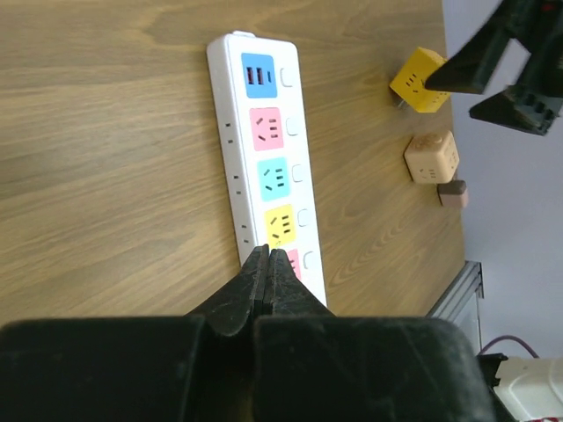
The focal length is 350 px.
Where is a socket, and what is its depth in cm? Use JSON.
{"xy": [273, 170], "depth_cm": 29.1}
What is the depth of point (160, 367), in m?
0.03
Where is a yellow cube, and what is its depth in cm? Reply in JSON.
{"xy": [425, 61], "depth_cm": 42.4}
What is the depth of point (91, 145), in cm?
22.1
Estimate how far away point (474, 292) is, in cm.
75.6
